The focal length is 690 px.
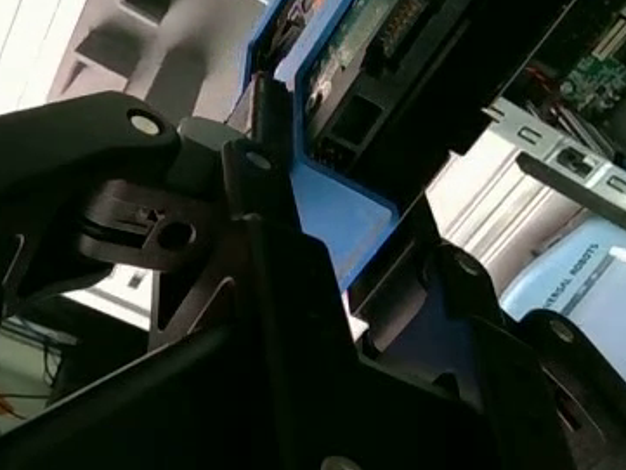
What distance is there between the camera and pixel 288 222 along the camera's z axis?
0.338ft

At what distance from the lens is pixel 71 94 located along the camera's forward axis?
47.1 centimetres

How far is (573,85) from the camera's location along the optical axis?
0.47 meters

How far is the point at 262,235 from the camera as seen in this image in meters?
0.09

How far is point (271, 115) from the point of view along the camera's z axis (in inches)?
5.39

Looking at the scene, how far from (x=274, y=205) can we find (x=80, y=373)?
4.706 ft

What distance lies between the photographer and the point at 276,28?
0.702 ft

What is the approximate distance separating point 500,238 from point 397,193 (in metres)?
0.44

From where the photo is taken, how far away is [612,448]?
10.8 cm

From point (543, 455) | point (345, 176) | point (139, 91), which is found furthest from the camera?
point (139, 91)

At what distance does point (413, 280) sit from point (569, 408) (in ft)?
0.11

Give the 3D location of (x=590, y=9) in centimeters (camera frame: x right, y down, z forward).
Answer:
(15.9, -13.0, 39.5)

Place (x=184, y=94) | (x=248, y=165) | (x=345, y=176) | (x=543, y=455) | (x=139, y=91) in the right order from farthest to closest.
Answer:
(x=139, y=91), (x=184, y=94), (x=345, y=176), (x=248, y=165), (x=543, y=455)

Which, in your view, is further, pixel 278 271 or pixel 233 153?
pixel 233 153

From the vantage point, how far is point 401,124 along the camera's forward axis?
0.435 ft

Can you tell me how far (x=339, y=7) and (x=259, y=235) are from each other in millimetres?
76

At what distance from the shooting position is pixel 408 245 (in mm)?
137

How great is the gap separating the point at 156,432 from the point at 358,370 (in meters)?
0.03

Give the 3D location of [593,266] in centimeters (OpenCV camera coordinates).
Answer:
(21.2, 2.3, 53.1)

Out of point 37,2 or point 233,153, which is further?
point 37,2

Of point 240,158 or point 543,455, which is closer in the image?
point 543,455

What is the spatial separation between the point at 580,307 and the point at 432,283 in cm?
47.6

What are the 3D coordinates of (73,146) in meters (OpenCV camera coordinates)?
(-0.033, -0.012, 0.093)
